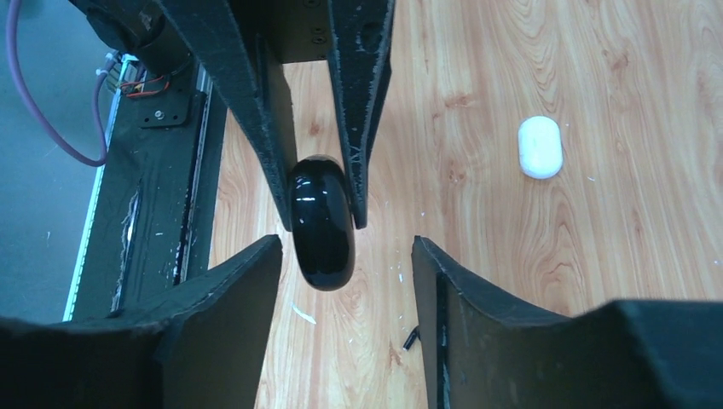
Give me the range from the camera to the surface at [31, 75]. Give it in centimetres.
49.3 centimetres

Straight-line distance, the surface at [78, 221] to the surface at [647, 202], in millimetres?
633 millimetres

